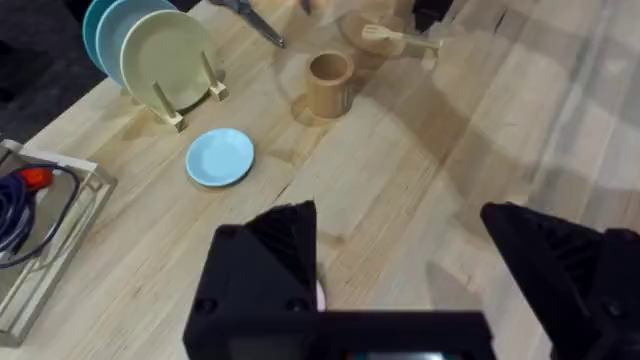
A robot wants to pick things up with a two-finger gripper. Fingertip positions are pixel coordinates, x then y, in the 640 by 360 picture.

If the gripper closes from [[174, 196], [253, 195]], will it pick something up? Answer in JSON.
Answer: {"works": false, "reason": "misses"}

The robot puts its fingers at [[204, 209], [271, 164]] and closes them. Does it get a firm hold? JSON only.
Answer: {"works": false, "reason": "slips"}

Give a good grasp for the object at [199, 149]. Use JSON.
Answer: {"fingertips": [[185, 176], [256, 143]]}

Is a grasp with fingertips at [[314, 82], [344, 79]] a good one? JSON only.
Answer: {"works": false, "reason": "too_narrow"}

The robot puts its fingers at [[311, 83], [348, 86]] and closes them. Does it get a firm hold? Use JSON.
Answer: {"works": false, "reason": "too_narrow"}

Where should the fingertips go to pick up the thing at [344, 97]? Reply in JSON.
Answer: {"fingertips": [[298, 87], [361, 85]]}

